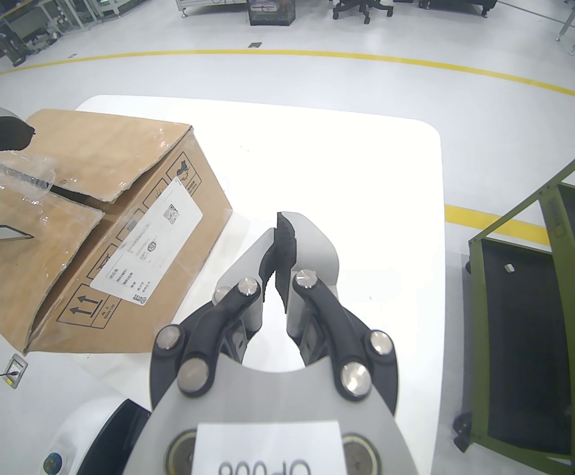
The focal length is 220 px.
**Question:** From the camera's point of view, which is nearer: the spot at pixel column 283, row 225 or the white label at column 143, row 243?
(A) the spot at pixel column 283, row 225 (B) the white label at column 143, row 243
**Answer:** (A)

**Question:** What's the range from the camera to the spot at pixel column 105, row 96?
(A) 25 in (B) 91 in (C) 48 in (D) 175 in
**Answer:** (A)

**Question:** How much depth separates the spot at pixel column 356, row 358 from the spot at pixel column 150, row 27?
(A) 152 in (B) 98 in
**Answer:** (B)

**Question:** Estimate depth: the spot at pixel column 356, row 202.
(A) 7 in (B) 14 in (C) 54 in (D) 27 in
**Answer:** (B)

**Question:** Which of these is closer to the viewer: the spot at pixel column 405, row 381 or the spot at pixel column 185, row 69?
(A) the spot at pixel column 185, row 69 (B) the spot at pixel column 405, row 381
**Answer:** (B)

